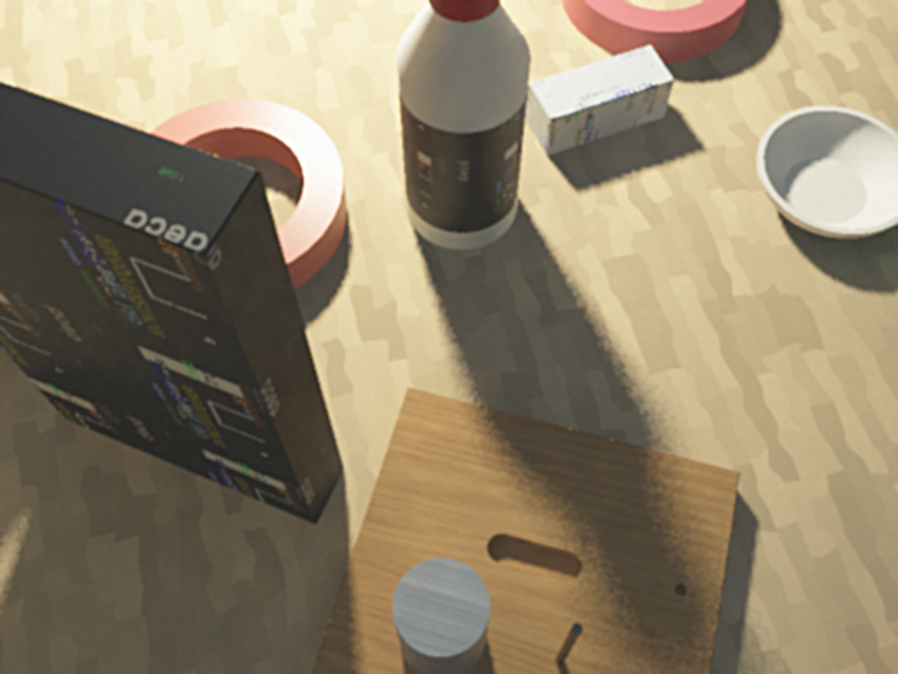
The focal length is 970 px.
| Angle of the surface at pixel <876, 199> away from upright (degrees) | 57° |
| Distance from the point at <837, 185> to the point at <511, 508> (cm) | 25.4 cm |
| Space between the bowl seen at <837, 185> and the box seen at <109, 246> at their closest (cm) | 25.0 cm |
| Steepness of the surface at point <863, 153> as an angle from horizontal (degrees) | 39° |
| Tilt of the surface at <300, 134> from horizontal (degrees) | 0° |
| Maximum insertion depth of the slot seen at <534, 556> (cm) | 0.7 cm |
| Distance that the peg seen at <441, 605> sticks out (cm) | 5.3 cm |
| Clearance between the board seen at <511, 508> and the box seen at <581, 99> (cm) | 15.8 cm |
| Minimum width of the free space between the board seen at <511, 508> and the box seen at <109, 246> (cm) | 1.8 cm |
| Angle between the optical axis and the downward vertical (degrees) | 28° |
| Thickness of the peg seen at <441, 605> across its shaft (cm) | 3.5 cm |
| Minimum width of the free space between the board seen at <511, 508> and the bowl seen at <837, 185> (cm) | 13.5 cm |
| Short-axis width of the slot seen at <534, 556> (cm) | 1.3 cm |
